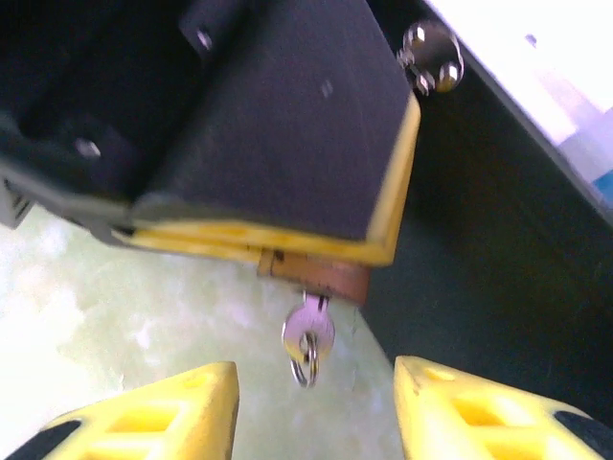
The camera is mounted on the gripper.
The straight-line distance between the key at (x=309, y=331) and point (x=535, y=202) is 69 mm.
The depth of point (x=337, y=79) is 60 mm.
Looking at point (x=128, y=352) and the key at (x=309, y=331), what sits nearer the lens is the key at (x=309, y=331).
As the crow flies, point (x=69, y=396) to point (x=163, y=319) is 43 mm.
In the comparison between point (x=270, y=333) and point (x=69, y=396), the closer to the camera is point (x=69, y=396).
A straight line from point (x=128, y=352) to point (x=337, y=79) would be 146 mm long.
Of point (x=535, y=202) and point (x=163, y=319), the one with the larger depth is point (x=163, y=319).
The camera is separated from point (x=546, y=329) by 106 mm.
